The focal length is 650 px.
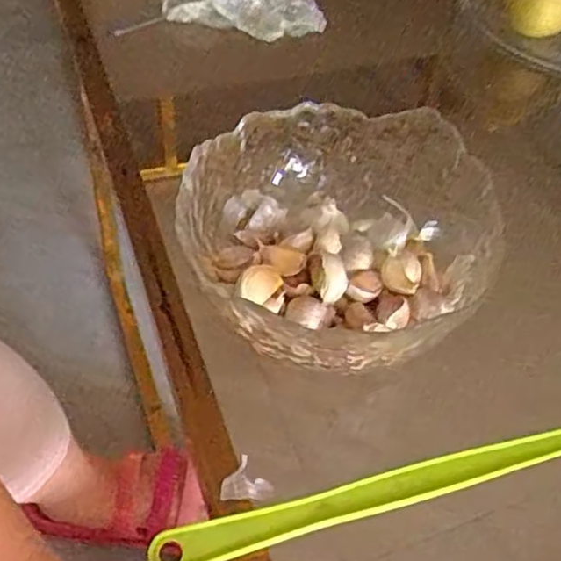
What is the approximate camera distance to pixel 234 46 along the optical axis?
2.075 feet

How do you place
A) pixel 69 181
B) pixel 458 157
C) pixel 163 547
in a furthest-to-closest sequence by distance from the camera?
pixel 69 181 → pixel 458 157 → pixel 163 547

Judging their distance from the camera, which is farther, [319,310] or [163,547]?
[319,310]

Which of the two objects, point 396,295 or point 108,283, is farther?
point 108,283

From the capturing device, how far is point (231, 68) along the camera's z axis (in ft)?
2.192

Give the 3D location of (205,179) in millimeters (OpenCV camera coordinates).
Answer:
(-48, -64, 413)

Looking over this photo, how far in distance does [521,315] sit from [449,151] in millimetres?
538

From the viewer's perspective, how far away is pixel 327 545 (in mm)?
706

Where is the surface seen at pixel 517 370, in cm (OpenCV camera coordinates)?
(32.8, 12.4, 89.9)

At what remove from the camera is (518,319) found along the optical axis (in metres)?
0.891

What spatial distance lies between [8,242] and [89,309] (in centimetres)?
17.1

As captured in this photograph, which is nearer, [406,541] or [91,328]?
[406,541]

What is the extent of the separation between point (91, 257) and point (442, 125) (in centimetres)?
64.0

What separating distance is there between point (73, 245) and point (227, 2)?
0.458m

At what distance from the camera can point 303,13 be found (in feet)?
2.028

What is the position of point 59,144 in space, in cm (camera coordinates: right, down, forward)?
(-37.7, -23.2, 110.5)

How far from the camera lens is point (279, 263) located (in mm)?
377

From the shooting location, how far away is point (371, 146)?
45.2 centimetres

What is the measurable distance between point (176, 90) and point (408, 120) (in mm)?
380

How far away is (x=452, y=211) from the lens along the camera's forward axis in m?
0.426

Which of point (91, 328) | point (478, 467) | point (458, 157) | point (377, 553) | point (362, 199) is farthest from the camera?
point (91, 328)

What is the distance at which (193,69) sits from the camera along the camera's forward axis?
0.691 meters

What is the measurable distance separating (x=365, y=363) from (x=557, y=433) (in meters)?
0.126
